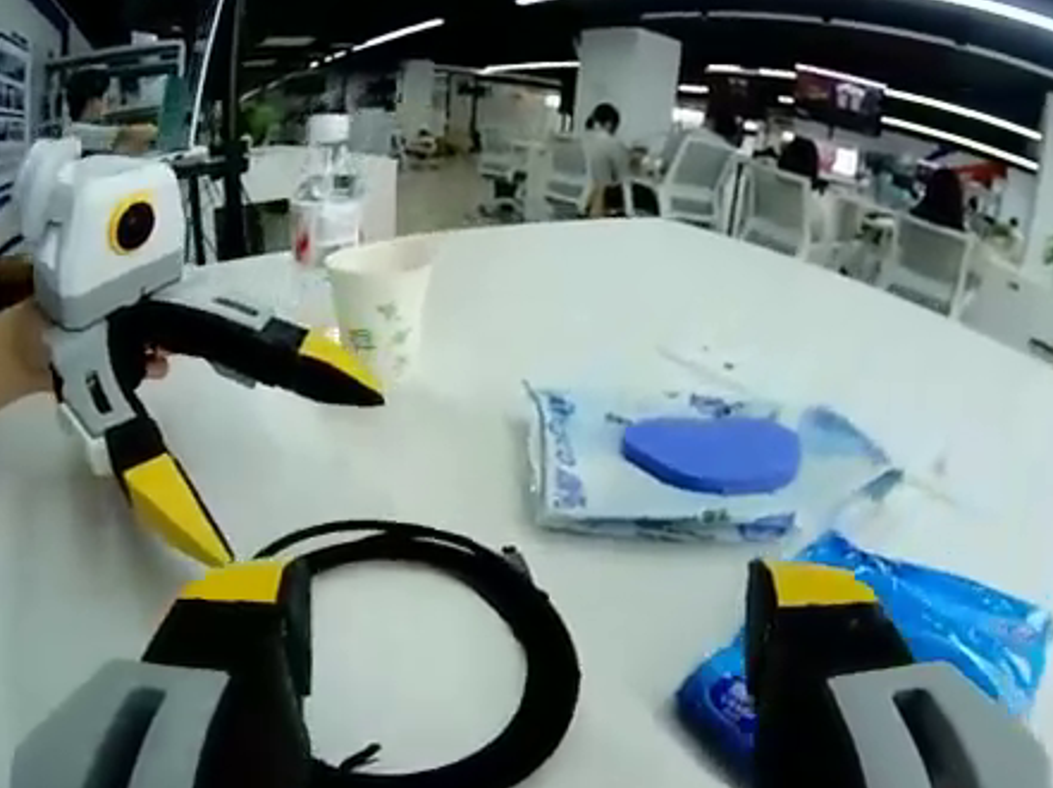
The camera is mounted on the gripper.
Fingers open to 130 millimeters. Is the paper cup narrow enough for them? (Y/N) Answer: Y
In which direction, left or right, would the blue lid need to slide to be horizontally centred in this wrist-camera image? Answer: left
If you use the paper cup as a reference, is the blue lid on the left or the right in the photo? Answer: right
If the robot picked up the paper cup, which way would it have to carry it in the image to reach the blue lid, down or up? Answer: down
